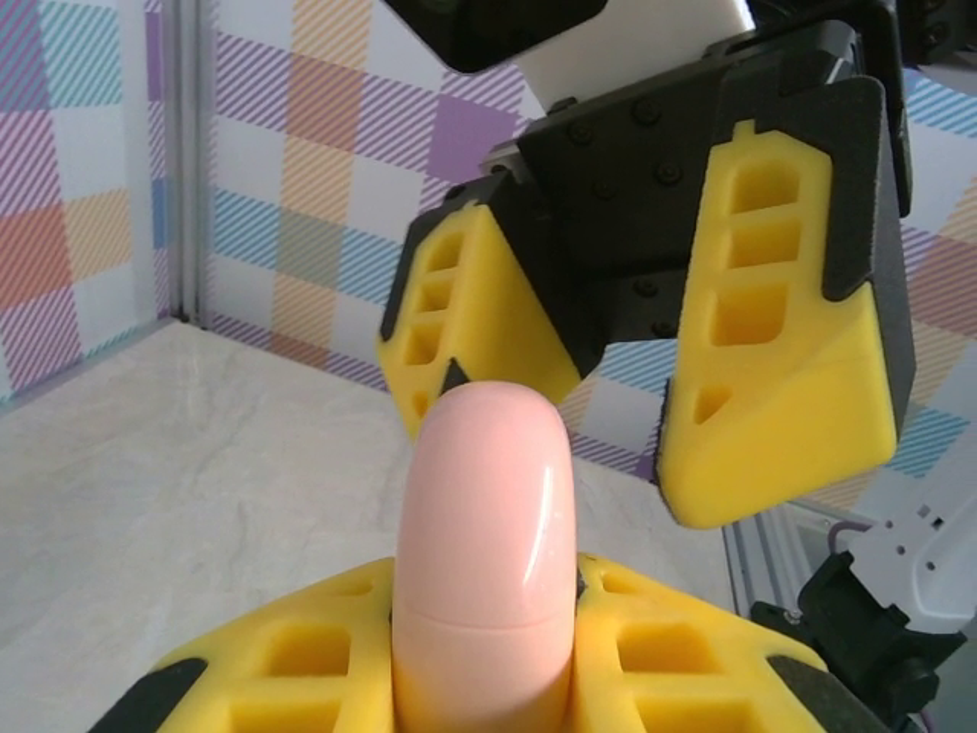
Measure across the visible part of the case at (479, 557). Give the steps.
Real size ≈ 1.9 cm
Opposite edges: (396, 557), (576, 557)
Size in the image = 576 − 396 = 180 px
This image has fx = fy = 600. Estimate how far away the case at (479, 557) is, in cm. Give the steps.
Depth = focal length × real size ÷ size in the image = 600 × 1.9 ÷ 180 = 6.3 cm
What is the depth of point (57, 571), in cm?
43.5
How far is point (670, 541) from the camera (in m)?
0.62
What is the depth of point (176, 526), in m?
0.49
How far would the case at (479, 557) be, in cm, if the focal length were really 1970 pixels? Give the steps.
Depth = focal length × real size ÷ size in the image = 1970 × 1.9 ÷ 180 = 20.8 cm
